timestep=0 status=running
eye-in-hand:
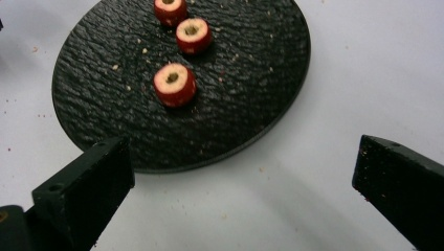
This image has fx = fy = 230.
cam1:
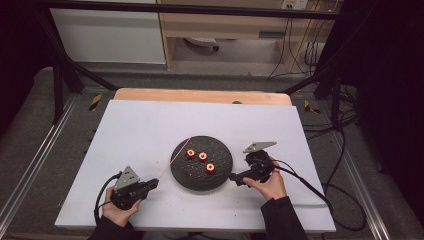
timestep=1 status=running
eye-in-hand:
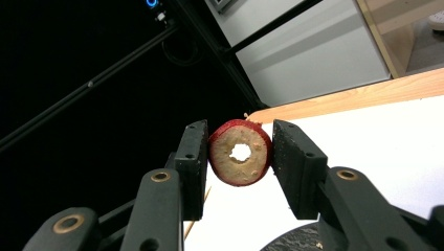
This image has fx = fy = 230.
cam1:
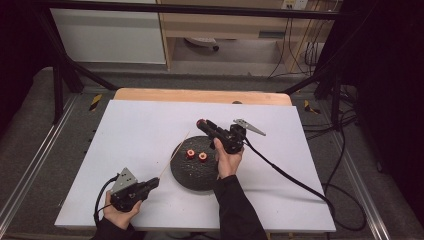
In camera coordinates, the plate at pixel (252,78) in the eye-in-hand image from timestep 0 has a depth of 17.1 centimeters.
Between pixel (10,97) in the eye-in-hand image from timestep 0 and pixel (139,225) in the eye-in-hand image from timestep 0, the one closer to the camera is pixel (139,225) in the eye-in-hand image from timestep 0.
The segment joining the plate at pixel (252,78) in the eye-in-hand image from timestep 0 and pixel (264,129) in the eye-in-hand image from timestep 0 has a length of 4.7 centimeters.
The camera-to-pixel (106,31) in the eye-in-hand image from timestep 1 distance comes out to 120.6 centimeters.
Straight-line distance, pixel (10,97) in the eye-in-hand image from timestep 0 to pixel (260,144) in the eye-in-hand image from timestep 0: 23.7 centimeters.
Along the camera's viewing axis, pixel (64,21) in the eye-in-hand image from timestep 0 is 25.3 centimeters out.
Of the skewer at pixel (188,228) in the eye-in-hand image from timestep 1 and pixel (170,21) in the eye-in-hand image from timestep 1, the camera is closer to the skewer at pixel (188,228) in the eye-in-hand image from timestep 1.
